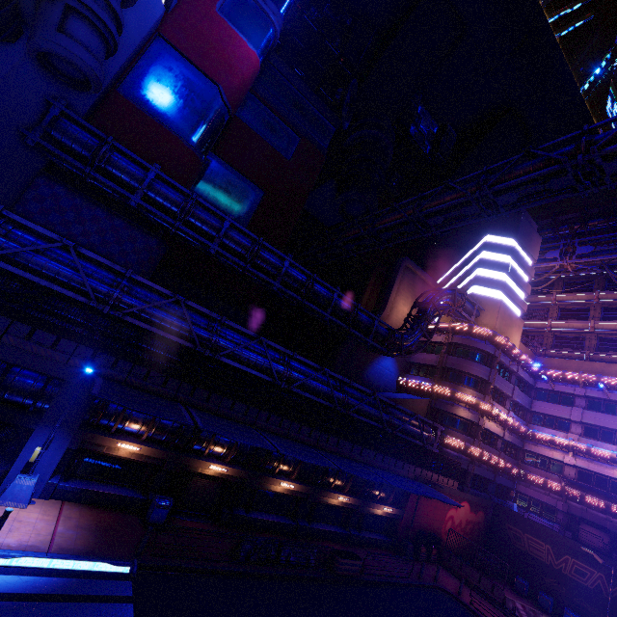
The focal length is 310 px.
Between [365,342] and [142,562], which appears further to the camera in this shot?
[365,342]

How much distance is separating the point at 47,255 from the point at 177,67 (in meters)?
16.5

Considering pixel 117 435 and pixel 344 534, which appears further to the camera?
pixel 344 534

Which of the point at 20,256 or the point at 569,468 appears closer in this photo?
the point at 20,256

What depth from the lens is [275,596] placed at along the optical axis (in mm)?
14125

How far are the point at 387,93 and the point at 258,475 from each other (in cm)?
5976

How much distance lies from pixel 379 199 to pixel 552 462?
179 feet

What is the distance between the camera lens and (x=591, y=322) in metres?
43.0

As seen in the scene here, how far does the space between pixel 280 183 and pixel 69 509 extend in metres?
31.2

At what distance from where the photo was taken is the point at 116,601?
1055 cm

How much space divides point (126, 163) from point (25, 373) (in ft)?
39.8

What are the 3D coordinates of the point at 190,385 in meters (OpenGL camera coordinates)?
(-6.59, -4.27, -17.20)

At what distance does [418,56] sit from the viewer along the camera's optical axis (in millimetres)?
50656

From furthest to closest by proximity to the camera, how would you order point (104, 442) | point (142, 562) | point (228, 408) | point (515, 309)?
point (515, 309)
point (228, 408)
point (104, 442)
point (142, 562)

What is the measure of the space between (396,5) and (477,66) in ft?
56.1

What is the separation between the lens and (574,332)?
1761 inches

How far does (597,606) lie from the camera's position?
969 inches

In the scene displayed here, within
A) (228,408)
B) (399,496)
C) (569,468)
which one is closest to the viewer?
(228,408)

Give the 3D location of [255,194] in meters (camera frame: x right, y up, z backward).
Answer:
(-5.55, 12.06, -32.56)

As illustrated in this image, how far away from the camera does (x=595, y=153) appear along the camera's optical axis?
14.5 meters

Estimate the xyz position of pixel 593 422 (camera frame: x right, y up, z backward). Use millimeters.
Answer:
(30589, -12267, -33125)

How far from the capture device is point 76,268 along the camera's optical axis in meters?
14.2

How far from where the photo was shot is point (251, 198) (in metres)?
32.2
